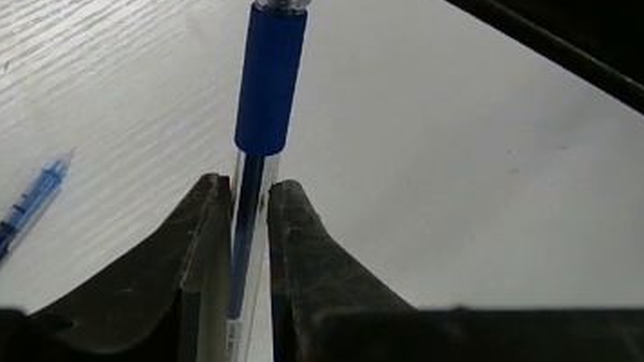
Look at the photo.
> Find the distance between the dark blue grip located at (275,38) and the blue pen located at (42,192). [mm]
My estimate is 169 mm.
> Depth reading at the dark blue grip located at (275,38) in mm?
Looks like 132 mm.
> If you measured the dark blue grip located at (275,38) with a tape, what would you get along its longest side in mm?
I'd put the dark blue grip located at (275,38) at 27 mm.
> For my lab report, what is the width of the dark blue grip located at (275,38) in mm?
10 mm
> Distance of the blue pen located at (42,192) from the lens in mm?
269 mm, roughly.
